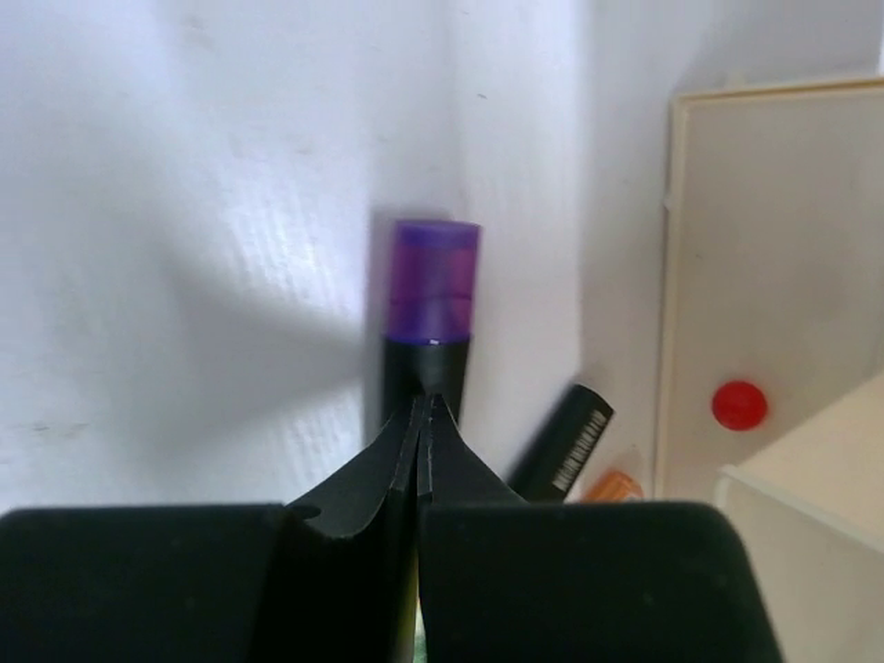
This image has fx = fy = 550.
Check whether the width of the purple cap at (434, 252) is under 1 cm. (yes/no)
no
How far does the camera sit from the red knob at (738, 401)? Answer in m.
roughly 0.206 m
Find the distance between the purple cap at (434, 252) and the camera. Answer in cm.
roughly 14.4 cm
